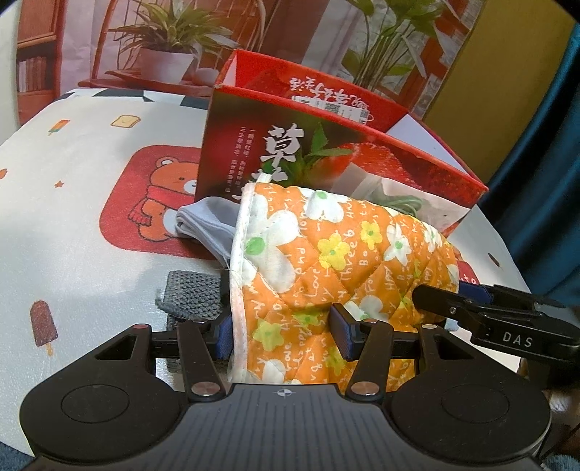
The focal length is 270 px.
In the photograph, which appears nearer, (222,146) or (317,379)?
(317,379)

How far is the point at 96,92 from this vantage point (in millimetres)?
384

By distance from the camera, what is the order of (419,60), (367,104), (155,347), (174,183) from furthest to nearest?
(419,60) > (367,104) > (174,183) > (155,347)

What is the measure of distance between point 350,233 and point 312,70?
0.997ft

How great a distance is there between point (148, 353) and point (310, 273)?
102 millimetres

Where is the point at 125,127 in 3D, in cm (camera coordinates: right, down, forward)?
(-23.4, -17.1, 31.9)

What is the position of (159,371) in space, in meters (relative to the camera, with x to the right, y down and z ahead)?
(-0.079, 0.080, 0.142)

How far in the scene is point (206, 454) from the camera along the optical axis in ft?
0.13

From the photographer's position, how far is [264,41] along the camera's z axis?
1.655ft

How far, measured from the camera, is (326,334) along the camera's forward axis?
0.492ft

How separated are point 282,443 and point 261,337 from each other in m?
0.09

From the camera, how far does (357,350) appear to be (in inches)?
3.85

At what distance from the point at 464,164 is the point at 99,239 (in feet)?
1.37

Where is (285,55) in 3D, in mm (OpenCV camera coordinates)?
(-1, -457, 539)

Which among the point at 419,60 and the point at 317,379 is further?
the point at 419,60

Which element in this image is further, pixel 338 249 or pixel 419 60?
pixel 419 60

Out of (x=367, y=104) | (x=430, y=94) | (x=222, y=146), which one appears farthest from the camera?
(x=430, y=94)

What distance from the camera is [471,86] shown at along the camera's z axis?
1.783ft

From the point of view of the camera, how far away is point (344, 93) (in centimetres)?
37.2

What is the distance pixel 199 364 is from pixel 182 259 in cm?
15.8

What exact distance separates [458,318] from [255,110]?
0.21m

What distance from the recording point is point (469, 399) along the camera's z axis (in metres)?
0.05

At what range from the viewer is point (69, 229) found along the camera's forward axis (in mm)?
188
